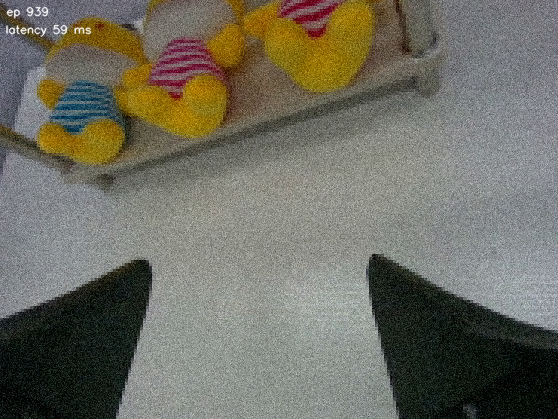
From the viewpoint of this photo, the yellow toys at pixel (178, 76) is 36 cm away.
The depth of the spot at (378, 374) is 32 cm.
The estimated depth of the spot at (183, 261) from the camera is 45 cm.
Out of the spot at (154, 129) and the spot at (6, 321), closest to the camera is the spot at (6, 321).
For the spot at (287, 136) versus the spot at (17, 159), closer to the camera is the spot at (287, 136).
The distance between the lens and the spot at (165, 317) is 44 cm.
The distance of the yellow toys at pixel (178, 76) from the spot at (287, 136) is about 14 cm.
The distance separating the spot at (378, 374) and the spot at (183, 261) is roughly 25 cm.
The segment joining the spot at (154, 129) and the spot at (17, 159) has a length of 44 cm.
